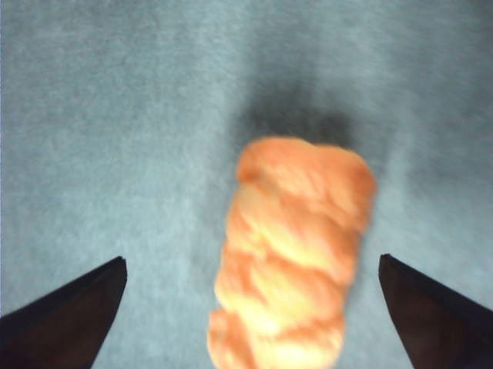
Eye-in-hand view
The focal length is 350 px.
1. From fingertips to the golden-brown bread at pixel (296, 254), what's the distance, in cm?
Around 1.6 centimeters.
